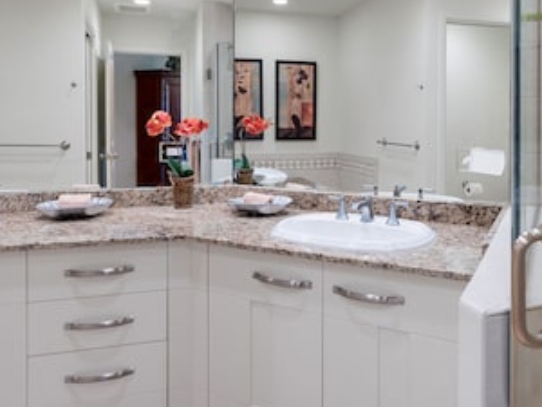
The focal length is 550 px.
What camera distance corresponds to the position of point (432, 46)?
203 centimetres

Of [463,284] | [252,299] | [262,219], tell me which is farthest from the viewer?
[262,219]

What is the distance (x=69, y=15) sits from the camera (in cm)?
241

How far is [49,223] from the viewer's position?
222 centimetres

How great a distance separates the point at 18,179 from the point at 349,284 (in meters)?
1.58

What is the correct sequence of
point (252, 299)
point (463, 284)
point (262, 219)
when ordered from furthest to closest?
1. point (262, 219)
2. point (252, 299)
3. point (463, 284)

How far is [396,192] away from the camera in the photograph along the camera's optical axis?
221 centimetres

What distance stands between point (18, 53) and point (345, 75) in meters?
1.43

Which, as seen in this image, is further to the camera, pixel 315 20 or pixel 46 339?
pixel 315 20

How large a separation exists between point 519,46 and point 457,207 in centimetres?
112

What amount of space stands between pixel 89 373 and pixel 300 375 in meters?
0.74

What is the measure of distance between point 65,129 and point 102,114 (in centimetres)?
17

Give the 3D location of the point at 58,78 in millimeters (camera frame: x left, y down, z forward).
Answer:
(939, -562, 2432)

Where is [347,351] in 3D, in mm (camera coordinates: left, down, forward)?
(-240, 444, 1729)

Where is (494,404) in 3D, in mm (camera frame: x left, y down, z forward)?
(-419, 369, 1052)

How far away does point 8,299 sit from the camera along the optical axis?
1905 mm

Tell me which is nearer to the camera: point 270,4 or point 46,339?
point 46,339

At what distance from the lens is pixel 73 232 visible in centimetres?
203

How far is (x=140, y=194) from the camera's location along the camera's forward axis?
2.61 meters

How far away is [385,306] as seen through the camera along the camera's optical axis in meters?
1.63

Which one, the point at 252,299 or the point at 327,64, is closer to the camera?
the point at 252,299

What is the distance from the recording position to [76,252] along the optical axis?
195 cm

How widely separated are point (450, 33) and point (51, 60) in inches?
67.4
